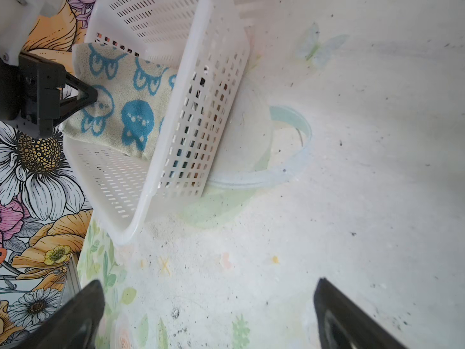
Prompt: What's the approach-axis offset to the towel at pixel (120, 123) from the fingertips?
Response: around 22.0 cm

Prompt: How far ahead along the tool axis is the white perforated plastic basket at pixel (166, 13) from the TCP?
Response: around 28.9 cm

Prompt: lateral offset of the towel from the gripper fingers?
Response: 11.5 cm left

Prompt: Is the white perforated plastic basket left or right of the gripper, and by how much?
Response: 5.3 cm left

